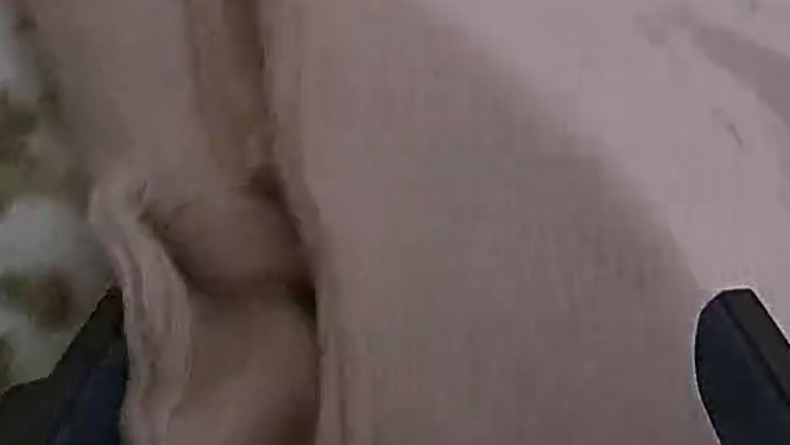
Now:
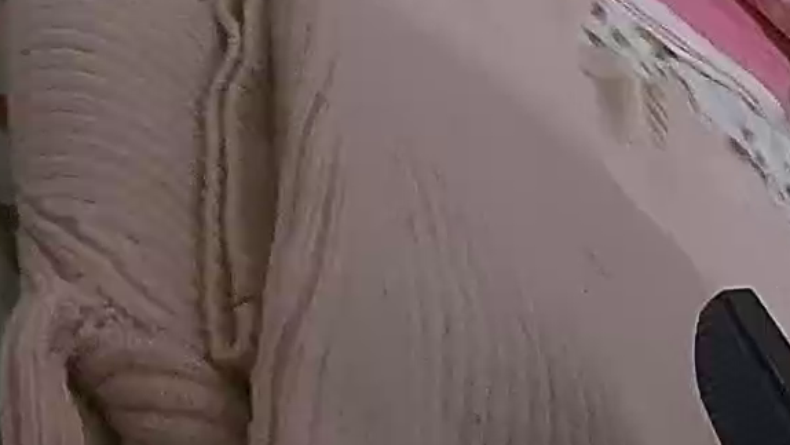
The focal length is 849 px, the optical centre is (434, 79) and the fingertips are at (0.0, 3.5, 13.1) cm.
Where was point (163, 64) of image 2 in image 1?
out of view
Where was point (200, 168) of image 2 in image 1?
[198, 39]
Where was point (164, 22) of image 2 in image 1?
out of view
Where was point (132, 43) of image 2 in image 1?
out of view
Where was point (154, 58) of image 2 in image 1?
out of view
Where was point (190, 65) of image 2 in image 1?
out of view
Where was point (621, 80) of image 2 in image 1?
out of view
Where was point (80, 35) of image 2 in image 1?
out of view
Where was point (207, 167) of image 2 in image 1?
[204, 36]
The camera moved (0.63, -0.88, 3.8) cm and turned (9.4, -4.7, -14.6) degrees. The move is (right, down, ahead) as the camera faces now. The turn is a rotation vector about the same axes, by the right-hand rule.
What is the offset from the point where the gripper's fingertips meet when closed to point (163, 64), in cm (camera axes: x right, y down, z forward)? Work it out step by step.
Same point in image 1: out of view, so can't triangulate
Estimated depth ≈ 12.0 cm
Right of the camera ≈ -4.0 cm
Down from the camera ≈ -0.2 cm
Offset = (right, down, depth) - fingertips = (-4.0, -0.2, 12.0) - (0.0, 3.5, 13.1) = (-4.0, -3.7, -1.1) cm
If I closed now, would that point be between the fingertips? no
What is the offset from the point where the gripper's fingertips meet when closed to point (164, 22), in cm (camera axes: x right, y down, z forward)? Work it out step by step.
Same point in image 1: out of view, so can't triangulate
Estimated depth ≈ 12.5 cm
Right of the camera = (x - centre x) · depth / focal length = (164 - 434) · 12.5 / 849 = -4.0 cm
Down from the camera = (y - centre y) · depth / focal length = (22 - 79) · 12.5 / 849 = -0.8 cm
Offset = (right, down, depth) - fingertips = (-4.0, -0.8, 12.5) - (0.0, 3.5, 13.1) = (-4.0, -4.3, -0.6) cm
If I closed now, would that point be between the fingertips? no
